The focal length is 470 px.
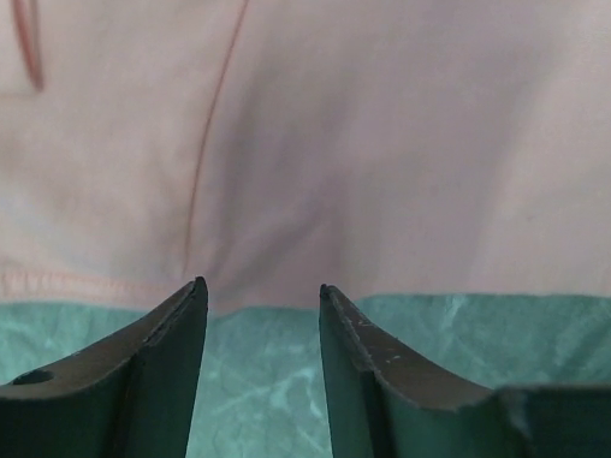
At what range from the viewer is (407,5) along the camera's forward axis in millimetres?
142

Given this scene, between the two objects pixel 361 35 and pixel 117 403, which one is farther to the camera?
pixel 361 35

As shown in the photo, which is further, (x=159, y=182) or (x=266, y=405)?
(x=266, y=405)

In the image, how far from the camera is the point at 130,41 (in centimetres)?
14.3

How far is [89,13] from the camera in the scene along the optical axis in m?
0.140

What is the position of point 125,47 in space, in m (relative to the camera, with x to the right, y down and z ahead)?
(-0.056, -0.056, 0.143)

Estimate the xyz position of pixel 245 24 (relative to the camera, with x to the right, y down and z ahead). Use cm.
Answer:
(-1.8, -6.2, 14.2)

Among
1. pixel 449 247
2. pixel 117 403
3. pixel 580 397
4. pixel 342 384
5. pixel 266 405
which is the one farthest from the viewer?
pixel 266 405

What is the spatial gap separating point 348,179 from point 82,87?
0.091 metres

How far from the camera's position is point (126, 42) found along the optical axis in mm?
143

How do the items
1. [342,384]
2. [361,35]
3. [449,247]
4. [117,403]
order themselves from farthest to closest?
[449,247] > [361,35] > [342,384] > [117,403]

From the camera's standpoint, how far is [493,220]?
165 millimetres

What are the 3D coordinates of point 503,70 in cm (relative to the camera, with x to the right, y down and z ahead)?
(6.1, -4.9, 14.8)

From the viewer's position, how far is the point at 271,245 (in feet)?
0.547

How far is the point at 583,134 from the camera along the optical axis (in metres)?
0.156

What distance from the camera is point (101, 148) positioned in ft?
0.504

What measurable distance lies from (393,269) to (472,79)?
6.8cm

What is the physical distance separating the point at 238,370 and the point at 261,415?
0.024 metres

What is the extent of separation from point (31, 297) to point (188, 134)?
89mm

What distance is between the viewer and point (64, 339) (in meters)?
0.178

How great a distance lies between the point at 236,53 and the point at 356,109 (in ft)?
0.136

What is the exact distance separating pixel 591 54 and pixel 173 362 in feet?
0.490
